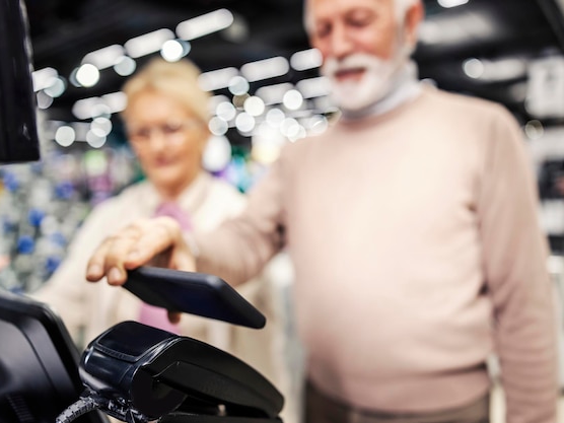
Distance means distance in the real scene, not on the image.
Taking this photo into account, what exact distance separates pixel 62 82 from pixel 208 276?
1277cm

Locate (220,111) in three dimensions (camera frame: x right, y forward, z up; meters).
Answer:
(-2.13, 18.19, 3.48)

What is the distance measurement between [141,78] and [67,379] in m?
0.96

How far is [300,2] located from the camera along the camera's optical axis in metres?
8.14

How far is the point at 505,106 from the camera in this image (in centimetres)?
1609

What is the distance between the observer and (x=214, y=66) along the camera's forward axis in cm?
1235

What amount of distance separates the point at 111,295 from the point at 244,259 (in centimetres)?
30

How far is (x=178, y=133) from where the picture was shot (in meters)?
1.41

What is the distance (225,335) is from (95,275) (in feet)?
1.72

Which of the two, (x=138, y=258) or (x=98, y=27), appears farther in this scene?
(x=98, y=27)

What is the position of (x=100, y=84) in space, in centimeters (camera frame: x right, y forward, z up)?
(-498, 1446, 349)

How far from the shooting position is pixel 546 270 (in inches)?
43.4

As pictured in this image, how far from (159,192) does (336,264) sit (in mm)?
583

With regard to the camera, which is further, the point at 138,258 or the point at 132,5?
the point at 132,5

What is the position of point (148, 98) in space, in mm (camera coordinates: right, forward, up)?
(-349, 1373, 294)

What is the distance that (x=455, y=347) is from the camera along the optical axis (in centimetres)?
109

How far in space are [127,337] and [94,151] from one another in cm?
1113

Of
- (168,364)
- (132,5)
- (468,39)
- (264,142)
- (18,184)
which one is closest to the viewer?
(168,364)

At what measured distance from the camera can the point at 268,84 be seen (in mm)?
14335

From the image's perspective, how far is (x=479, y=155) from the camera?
108 centimetres

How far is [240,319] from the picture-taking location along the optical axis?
586 millimetres

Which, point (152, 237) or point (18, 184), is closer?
point (152, 237)

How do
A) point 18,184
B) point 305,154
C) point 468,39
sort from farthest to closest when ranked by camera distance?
point 468,39 > point 18,184 > point 305,154
